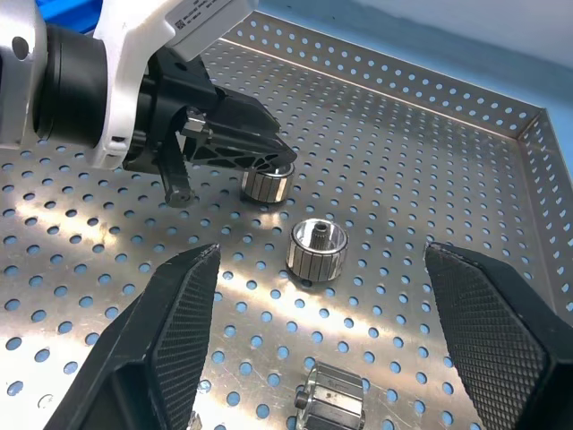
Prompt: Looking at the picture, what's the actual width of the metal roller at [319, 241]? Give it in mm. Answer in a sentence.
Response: The true width of the metal roller at [319, 241] is 34 millimeters.

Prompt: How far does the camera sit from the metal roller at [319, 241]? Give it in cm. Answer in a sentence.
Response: The metal roller at [319, 241] has a depth from the camera of 21.9 centimeters.

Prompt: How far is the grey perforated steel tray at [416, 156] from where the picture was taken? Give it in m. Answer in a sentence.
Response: The estimated depth of the grey perforated steel tray at [416, 156] from the camera is 0.344 meters.

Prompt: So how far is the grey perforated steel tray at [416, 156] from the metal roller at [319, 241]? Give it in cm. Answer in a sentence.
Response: The actual distance between the grey perforated steel tray at [416, 156] and the metal roller at [319, 241] is close to 18.2 centimeters.

